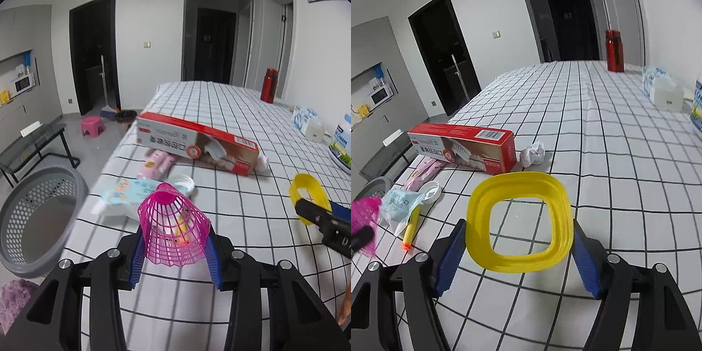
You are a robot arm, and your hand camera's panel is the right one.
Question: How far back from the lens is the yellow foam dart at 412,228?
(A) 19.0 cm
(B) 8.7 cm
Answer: (A)

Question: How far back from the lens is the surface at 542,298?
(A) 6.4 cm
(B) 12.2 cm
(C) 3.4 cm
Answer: (B)

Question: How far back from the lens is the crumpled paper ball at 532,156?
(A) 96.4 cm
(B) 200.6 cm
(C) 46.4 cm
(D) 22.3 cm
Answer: (D)

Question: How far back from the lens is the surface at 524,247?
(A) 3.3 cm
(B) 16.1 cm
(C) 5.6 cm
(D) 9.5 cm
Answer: (B)

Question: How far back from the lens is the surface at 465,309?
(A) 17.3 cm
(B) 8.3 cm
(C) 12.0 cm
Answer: (C)

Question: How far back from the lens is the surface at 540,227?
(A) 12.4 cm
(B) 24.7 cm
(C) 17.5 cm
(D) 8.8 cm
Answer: (C)

